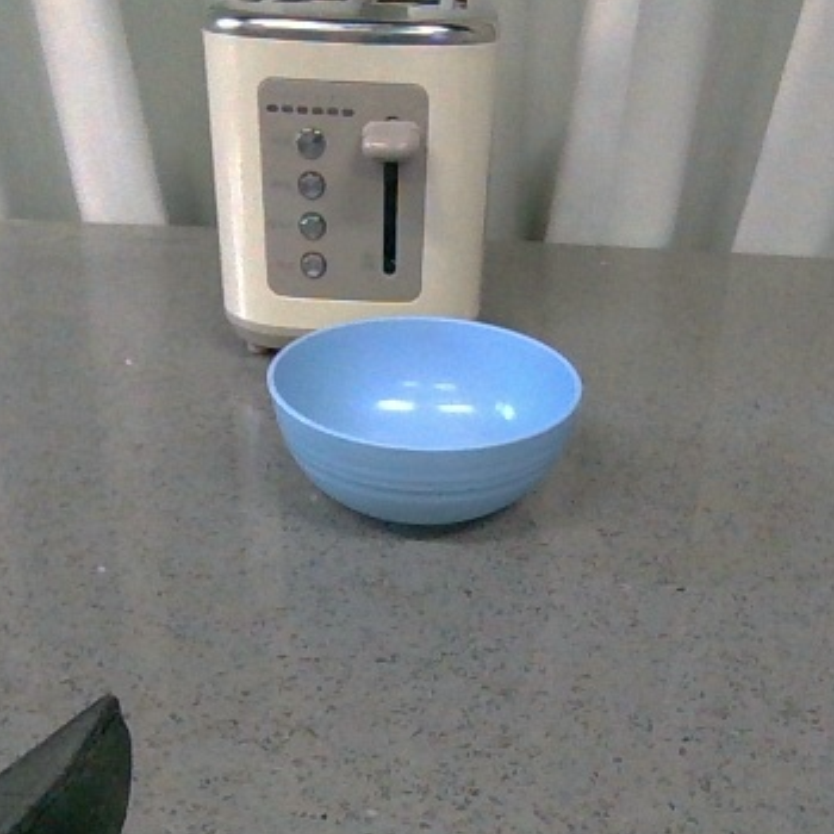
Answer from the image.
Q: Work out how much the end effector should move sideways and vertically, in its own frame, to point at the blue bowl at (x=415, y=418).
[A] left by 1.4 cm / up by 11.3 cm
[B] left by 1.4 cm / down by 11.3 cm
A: [B] left by 1.4 cm / down by 11.3 cm
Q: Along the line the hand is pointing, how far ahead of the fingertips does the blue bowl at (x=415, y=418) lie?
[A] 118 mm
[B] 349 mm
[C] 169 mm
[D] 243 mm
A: [B] 349 mm
